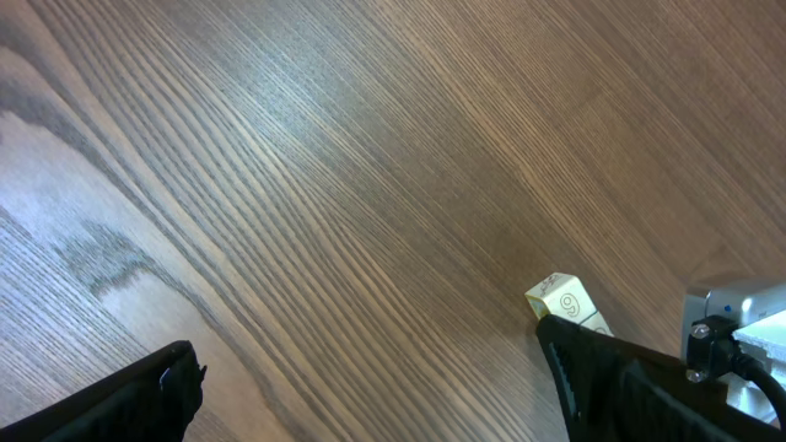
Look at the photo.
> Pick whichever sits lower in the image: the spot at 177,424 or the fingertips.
the spot at 177,424
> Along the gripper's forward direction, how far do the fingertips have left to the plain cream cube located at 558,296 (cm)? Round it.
15
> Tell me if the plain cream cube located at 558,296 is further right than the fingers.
yes
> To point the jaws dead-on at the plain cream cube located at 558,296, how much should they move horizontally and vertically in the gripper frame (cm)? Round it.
right 11; down 9
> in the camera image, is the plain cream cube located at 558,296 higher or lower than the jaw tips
higher
